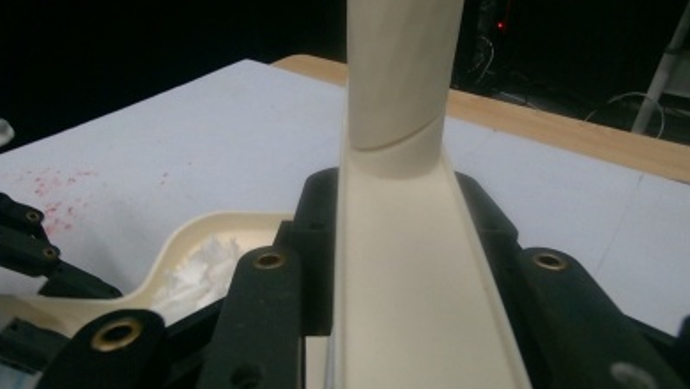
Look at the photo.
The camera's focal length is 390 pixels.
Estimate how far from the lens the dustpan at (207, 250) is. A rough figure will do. 10 in, roughly.
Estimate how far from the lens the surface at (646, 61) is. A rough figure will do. 50 in, roughly.
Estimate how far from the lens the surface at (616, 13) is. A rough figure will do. 51 in, roughly.
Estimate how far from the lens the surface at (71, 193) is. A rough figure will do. 13 in, roughly.
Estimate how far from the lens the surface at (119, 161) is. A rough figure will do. 15 in, roughly.
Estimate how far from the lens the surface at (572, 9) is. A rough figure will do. 56 in, roughly.
